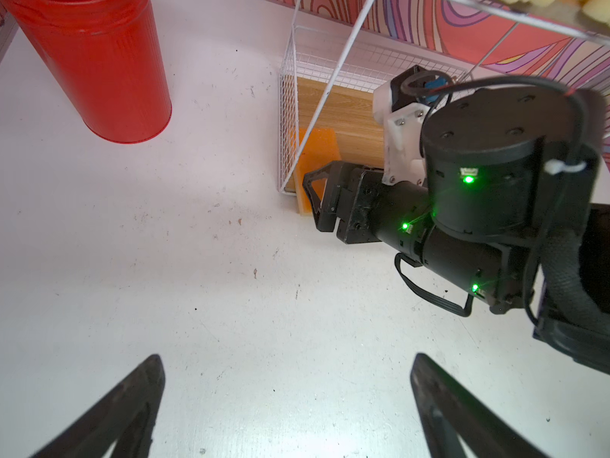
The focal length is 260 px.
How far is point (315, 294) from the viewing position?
1.051 feet

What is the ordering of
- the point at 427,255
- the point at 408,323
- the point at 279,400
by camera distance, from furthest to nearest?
the point at 408,323 → the point at 279,400 → the point at 427,255

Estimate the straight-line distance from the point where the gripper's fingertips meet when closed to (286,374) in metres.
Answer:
0.215

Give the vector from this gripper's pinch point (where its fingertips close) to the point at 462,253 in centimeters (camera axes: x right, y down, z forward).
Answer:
(11.2, -3.4, 8.5)

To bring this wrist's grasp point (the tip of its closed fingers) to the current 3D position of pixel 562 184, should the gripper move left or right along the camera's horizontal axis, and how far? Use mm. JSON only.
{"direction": "right", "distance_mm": 120}

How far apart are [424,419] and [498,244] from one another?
10.5cm

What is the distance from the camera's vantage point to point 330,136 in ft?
1.184

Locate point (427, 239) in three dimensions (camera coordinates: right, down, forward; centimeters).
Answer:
(9.1, 0.7, 20.0)

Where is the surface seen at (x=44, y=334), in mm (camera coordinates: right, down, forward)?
(-246, 93, 225)

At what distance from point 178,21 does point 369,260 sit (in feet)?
1.478

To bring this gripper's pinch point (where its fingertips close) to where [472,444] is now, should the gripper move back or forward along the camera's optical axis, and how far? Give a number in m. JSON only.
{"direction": "back", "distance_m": 0.026}

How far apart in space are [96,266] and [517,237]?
352 mm

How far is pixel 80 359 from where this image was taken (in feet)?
0.751

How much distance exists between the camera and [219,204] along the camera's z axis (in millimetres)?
317

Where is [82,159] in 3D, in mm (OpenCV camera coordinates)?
(-262, -77, 281)

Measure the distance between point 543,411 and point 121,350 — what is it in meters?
0.530

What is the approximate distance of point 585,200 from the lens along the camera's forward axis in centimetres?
12.1

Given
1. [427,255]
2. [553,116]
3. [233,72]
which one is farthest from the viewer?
[233,72]

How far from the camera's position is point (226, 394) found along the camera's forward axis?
259 mm

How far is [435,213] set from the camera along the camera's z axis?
0.543 ft

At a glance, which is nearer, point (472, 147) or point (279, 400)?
point (472, 147)

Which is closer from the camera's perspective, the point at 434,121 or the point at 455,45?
the point at 434,121

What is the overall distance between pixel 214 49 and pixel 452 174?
0.410m

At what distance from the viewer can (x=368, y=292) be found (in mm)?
345

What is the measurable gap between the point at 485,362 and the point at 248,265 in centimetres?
34.1

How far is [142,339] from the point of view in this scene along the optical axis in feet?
0.819

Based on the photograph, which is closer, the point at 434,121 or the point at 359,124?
the point at 434,121
